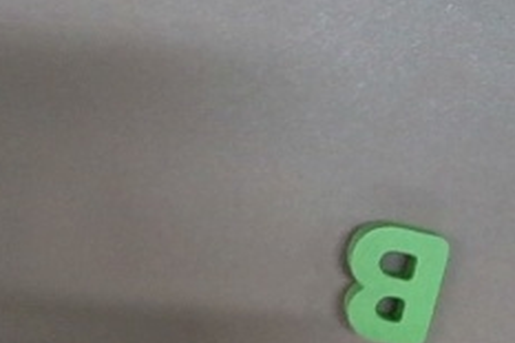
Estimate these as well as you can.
Operator: I'd like to know the width of the small green letter seen at x=396, y=264. [centimeters] Just the number.
Robot: 2.4
Operator: Tell me the distance from the viewpoint to the small green letter seen at x=396, y=264. [centimeters] Just the number.
Robot: 22.7
